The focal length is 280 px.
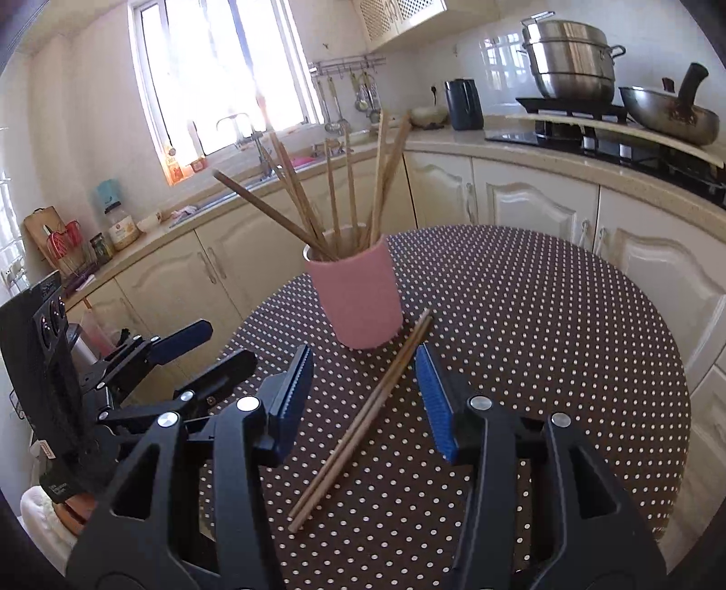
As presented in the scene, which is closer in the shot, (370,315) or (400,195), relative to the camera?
(370,315)

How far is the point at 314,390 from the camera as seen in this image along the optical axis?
0.26 metres

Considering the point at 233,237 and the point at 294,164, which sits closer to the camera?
the point at 233,237

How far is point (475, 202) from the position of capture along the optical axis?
777mm

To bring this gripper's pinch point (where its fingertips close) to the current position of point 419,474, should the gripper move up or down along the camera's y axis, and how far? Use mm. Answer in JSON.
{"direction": "down", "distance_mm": 108}

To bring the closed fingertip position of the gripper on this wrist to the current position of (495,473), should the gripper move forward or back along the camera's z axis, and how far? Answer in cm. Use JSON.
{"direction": "back", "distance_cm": 8.1}

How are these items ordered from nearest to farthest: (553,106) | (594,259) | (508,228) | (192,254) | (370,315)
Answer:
1. (370,315)
2. (594,259)
3. (508,228)
4. (553,106)
5. (192,254)

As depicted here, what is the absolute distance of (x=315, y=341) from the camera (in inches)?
12.56

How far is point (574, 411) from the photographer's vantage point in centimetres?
16.1

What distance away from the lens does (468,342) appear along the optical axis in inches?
10.30

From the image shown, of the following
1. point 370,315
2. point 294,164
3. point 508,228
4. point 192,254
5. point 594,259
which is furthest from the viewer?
point 294,164

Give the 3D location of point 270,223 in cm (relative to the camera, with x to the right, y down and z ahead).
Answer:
(-33.4, -19.6, 94.4)

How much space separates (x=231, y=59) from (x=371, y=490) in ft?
5.88

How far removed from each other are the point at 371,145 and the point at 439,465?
117.1cm

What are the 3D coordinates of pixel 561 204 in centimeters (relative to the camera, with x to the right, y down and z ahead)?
(43.1, -16.5, 48.7)

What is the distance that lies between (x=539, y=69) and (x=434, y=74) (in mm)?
993

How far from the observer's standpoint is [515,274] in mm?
322

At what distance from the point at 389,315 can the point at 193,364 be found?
3.810ft

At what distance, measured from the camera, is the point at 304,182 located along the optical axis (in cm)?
93.2

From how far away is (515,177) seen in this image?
582 millimetres

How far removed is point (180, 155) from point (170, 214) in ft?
1.09

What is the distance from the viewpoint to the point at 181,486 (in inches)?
1.78

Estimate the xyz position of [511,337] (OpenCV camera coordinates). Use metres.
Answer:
(0.147, 0.058, 0.250)

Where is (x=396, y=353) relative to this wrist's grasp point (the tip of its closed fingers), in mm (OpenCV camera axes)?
(31, 38, 144)

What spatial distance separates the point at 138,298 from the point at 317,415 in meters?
1.03

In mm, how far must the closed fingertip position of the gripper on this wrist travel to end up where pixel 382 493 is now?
125

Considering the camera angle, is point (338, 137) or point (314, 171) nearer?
point (314, 171)
